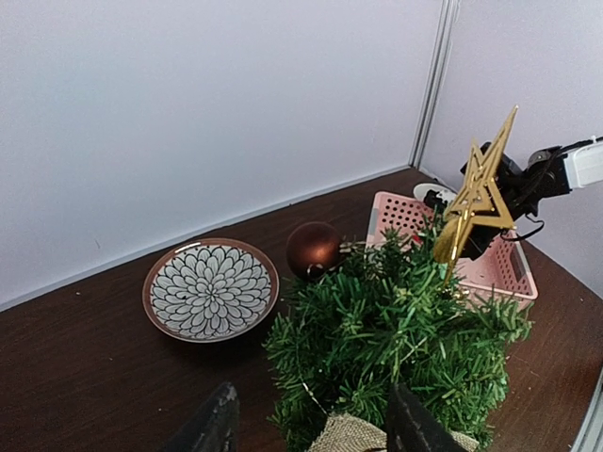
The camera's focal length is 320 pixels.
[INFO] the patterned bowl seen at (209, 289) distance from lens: 47.3 centimetres.
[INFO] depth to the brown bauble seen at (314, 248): 23.5 centimetres.
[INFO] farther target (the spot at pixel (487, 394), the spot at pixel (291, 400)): The spot at pixel (291, 400).
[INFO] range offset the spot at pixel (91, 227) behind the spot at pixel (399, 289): 30.1 centimetres.
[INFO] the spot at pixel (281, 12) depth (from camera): 46.2 centimetres.
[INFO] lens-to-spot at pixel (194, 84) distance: 45.5 centimetres.
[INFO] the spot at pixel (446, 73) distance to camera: 76.0 centimetres.
